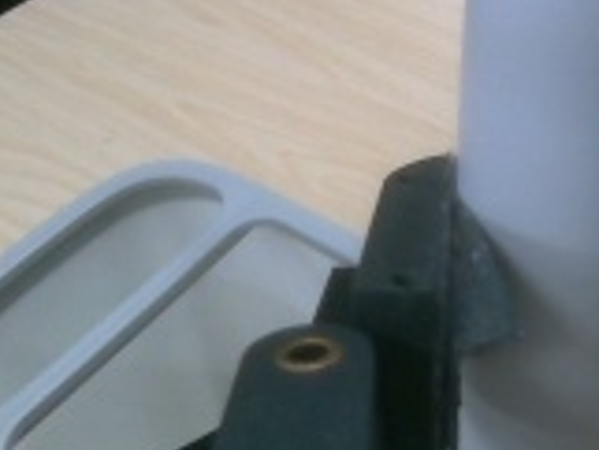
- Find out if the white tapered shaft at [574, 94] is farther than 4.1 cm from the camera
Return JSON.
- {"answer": true}
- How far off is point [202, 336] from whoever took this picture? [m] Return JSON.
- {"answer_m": 0.206}
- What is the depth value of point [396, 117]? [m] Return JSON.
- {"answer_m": 0.367}
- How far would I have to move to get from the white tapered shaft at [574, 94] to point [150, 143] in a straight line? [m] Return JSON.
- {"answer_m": 0.335}
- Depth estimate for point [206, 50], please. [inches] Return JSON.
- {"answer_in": 17.3}
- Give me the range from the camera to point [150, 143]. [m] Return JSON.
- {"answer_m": 0.396}
